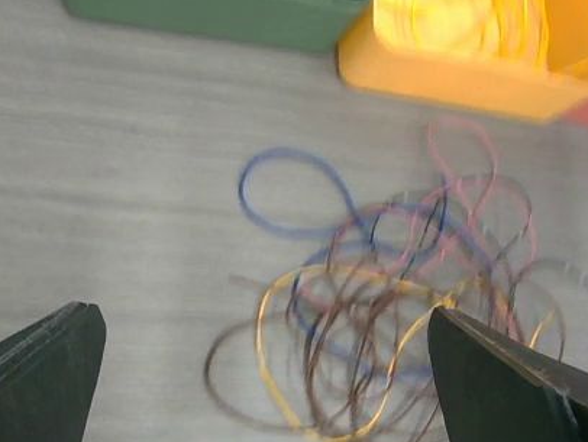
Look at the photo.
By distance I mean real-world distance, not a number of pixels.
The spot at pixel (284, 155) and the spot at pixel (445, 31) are 170 mm apart.
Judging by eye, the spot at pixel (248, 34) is 366 mm from the camera.
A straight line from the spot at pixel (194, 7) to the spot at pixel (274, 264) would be 158 mm long.
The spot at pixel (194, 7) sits 337 mm from the camera.
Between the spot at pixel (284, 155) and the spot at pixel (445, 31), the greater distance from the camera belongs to the spot at pixel (445, 31).
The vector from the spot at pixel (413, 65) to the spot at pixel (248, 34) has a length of 106 mm.
